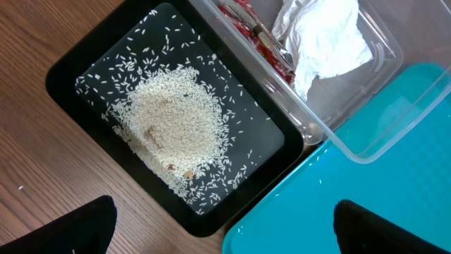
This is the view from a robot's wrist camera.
Query: How much higher or lower than the tool line is the red wrapper, as seen by the wrist camera? Report lengths in inches.
Result: 0.3 inches up
Query: how much do we translate the arm in the plane perpendicular to the gripper's axis to target the black tray at (88, 51)
Options: 6.5 inches to the right and 1.3 inches up | 6.5 inches to the left and 1.3 inches down | 6.5 inches to the left and 1.3 inches up | 6.5 inches to the right and 1.3 inches down
Result: 6.5 inches to the left and 1.3 inches up
Query: Measured only along the gripper's pointing direction, how far away from the fingertips is the black tray at (88, 51)?
Options: 3.9 inches | 1.8 inches | 0.8 inches | 8.3 inches
Result: 8.3 inches
